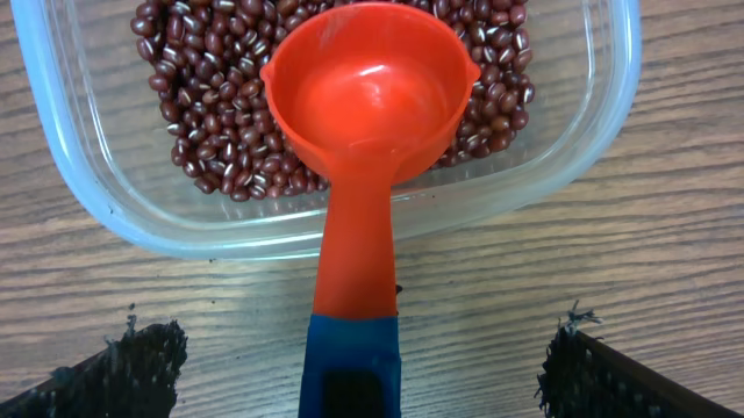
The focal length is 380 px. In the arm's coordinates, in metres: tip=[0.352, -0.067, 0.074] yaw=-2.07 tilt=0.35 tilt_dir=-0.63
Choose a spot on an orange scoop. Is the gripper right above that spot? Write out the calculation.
Orange scoop: pixel (370, 73)
Spot straight below the gripper: (368, 345)
Gap right in the picture ≈ 0.002 m
Gap up in the picture ≈ 0.077 m
Picture right, in the arm's axes = (cos(yaw), sin(yaw)) = (cos(-2.07), sin(-2.07)) = (-0.479, -0.878)
Picture up, in the arm's axes = (-sin(yaw), cos(yaw)) = (0.878, -0.479)
Move = gap right * picture right + gap up * picture up = 0.002 * (-0.479, -0.878) + 0.077 * (0.878, -0.479) = (0.067, -0.039) m
Goal = tip + move = (0.352, -0.067) + (0.067, -0.039) = (0.419, -0.106) m
Length of the move = sqrt(0.067^2 + (-0.039)^2) = 0.078 m
Lined up (within 0.02 m)? 0.078 >= 0.02, so no
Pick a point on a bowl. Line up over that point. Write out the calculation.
Bowl: pixel (94, 150)
Spot straight below the gripper: (368, 345)
Gap right in the picture ≈ -0.074 m
Gap up in the picture ≈ 0.048 m
Picture right, in the arm's axes = (cos(yaw), sin(yaw)) = (cos(-2.07), sin(-2.07)) = (-0.479, -0.878)
Picture up, in the arm's axes = (-sin(yaw), cos(yaw)) = (0.878, -0.479)
Move = gap right * picture right + gap up * picture up = -0.074 * (-0.479, -0.878) + 0.048 * (0.878, -0.479) = (0.078, 0.042) m
Goal = tip + move = (0.352, -0.067) + (0.078, 0.042) = (0.430, -0.025) m
Length of the move = sqrt(0.078^2 + 0.042^2) = 0.089 m
Already lined up (within 0.02 m)? 0.089 >= 0.02, so no
